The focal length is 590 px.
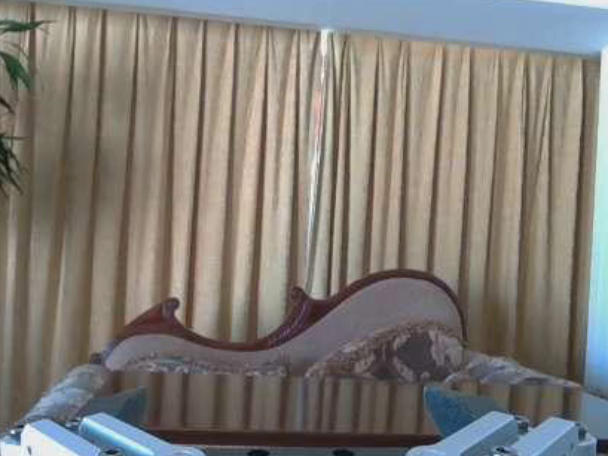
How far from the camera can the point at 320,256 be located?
127.64 inches

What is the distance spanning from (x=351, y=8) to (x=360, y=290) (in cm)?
131.8

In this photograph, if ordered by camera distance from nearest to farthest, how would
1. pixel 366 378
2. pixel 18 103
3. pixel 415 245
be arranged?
pixel 366 378 < pixel 18 103 < pixel 415 245

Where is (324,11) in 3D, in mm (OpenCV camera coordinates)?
(93, -1024, 2849)

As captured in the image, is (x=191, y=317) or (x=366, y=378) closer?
(x=366, y=378)

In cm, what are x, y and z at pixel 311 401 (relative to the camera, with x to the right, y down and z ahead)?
(1.5, 36.7, 122.1)

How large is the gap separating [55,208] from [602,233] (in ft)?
9.192

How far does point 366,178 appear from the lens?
335.6 centimetres

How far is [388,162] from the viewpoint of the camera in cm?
339.0

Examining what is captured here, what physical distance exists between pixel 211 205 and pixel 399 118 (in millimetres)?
1176

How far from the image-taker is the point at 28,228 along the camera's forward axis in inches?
116.31

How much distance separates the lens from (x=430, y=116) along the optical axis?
343.3 cm

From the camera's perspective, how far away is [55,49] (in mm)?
3018

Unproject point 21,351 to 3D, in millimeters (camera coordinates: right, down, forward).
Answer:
(-1469, 641, 2906)

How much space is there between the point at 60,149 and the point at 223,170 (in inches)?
33.94

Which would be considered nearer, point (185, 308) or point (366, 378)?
point (366, 378)

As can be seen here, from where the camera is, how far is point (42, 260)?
9.722ft

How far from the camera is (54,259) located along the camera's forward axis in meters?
2.980

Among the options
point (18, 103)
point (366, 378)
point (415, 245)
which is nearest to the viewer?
point (366, 378)

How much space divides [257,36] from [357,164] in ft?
2.902

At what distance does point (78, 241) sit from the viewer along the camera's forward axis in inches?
118.50

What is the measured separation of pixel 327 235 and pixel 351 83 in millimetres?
862
